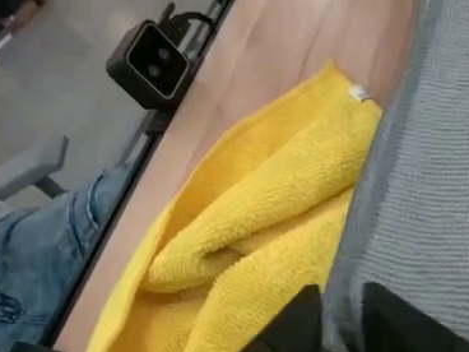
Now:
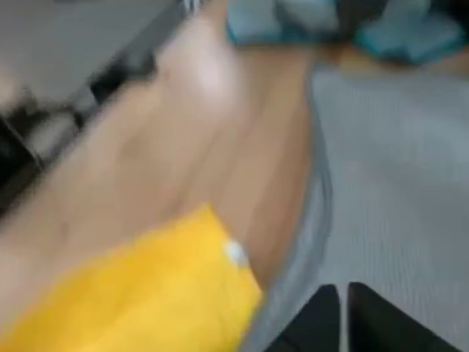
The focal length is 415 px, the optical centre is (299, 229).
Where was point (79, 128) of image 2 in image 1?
[212, 29]
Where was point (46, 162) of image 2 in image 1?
[194, 62]
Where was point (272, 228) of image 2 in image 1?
[389, 70]
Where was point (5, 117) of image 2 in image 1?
[157, 25]
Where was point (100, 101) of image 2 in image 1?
[224, 4]
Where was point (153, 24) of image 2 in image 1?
out of view
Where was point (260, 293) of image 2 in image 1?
[382, 114]
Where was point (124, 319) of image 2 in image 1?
[277, 152]
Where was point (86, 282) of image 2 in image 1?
[244, 135]
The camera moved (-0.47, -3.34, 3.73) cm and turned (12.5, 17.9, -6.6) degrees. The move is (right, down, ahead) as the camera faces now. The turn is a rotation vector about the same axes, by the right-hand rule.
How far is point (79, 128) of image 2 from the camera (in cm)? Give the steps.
In image 1: (212, 29)
Lens distortion: small
With the camera's turn undone = (212, 29) rotated by (-12.5, -17.9, 6.6) degrees = (97, 100)
Parallax in y = 100 - 128 = -28 px
Pixels from centre = 100 - 229 = -129 px
Depth = (focal length * move down - pixels from centre * move ahead) / parallax = (415 * (-3.34) - (-129) * 3.73) / (-28) = (-1386.1 - (-481.17)) / (-28) = -904.93 / (-28) = 32.3 cm
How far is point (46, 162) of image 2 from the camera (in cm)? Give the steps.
In image 1: (194, 62)
Lens distortion: small
With the camera's turn undone = (194, 62) rotated by (-12.5, -17.9, 6.6) degrees = (69, 127)
Parallax in y = 127 - 162 = -35 px
Pixels from centre = 127 - 229 = -102 px
Depth = (focal length * move down - pixels from centre * move ahead) / parallax = (415 * (-3.34) - (-102) * 3.73) / (-35) = (-1386.1 - (-380.46)) / (-35) = -1005.64 / (-35) = 28.7 cm
